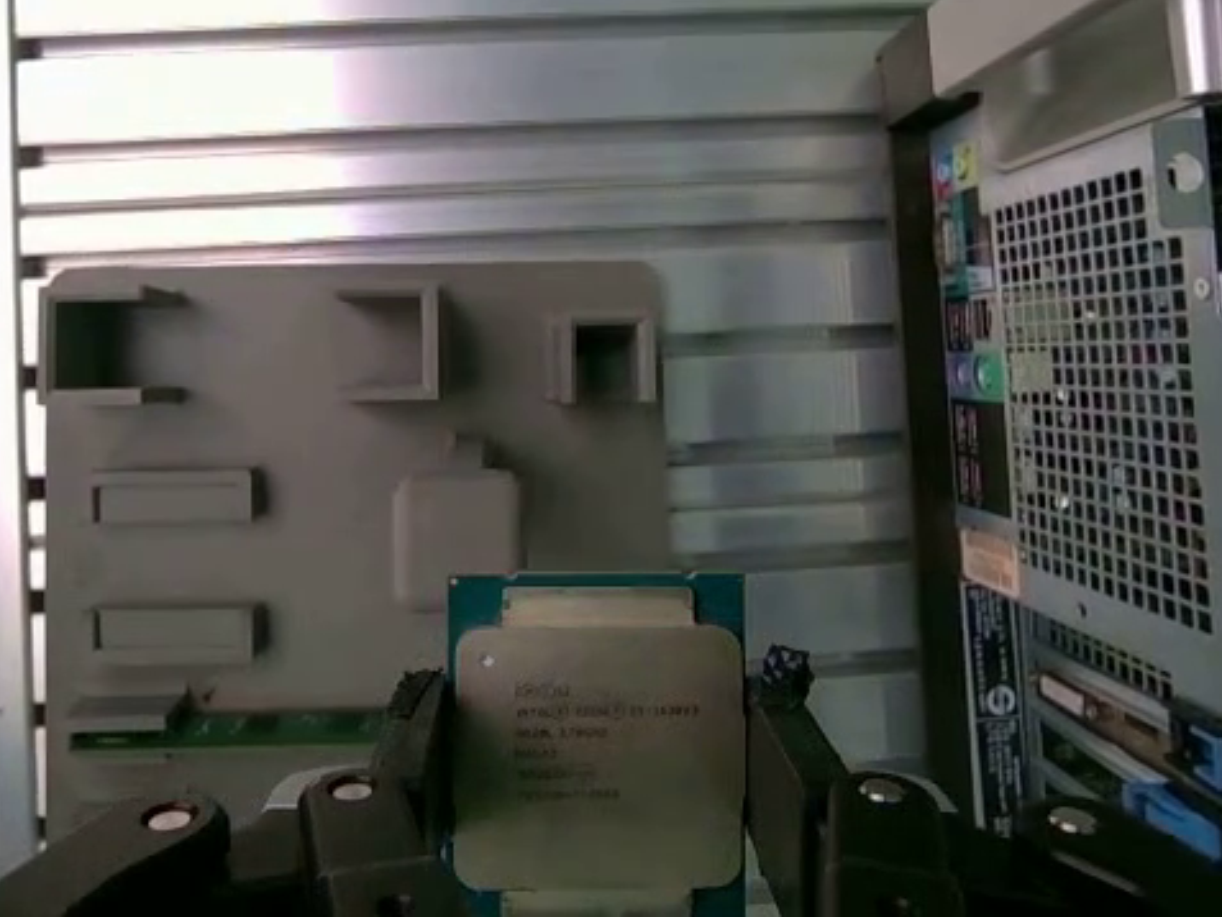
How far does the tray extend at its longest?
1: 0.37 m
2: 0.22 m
2
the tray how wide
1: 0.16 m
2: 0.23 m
1
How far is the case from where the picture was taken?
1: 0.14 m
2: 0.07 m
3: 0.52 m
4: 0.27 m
4
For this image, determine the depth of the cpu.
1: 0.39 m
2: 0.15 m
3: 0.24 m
2
